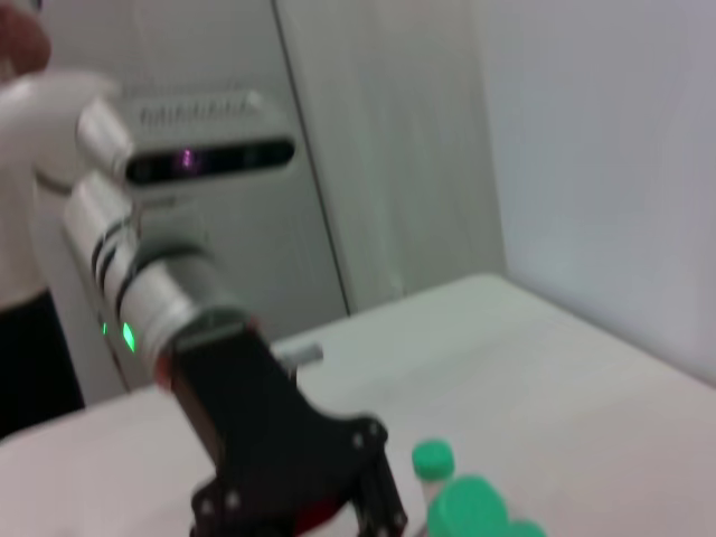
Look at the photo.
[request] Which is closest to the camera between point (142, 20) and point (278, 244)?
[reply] point (142, 20)
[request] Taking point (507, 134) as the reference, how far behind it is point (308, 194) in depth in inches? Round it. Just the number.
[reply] 39
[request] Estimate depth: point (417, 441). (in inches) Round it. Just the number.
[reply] 23
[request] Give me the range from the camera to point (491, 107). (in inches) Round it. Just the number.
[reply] 30
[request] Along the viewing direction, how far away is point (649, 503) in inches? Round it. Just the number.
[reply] 19
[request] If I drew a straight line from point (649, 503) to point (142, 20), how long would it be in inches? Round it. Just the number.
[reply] 56
